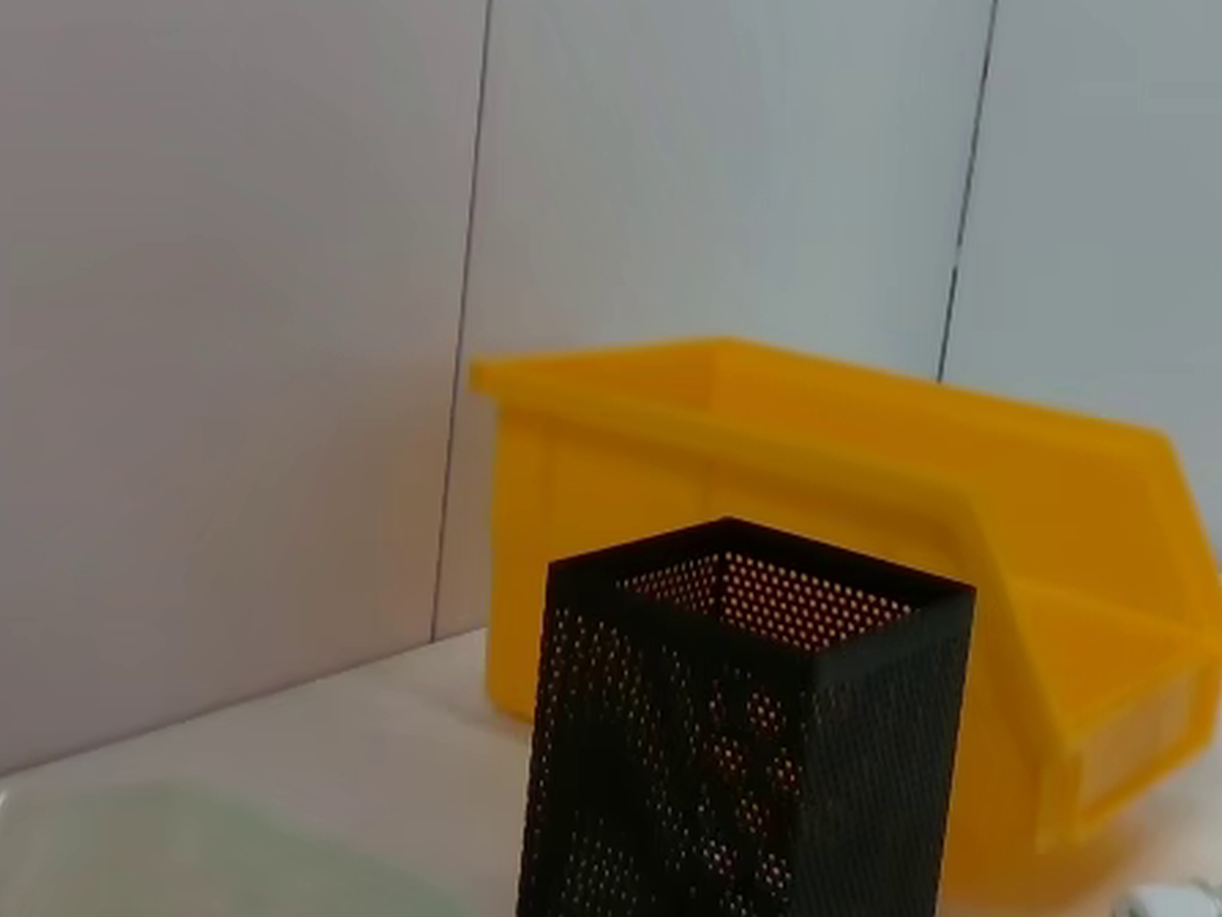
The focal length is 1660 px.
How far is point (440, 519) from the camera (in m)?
0.60
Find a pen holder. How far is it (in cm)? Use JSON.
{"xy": [743, 801], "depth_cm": 33.4}
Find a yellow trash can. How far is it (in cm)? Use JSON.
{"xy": [928, 511], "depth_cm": 43.5}
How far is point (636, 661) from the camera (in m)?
0.35
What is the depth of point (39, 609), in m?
0.47
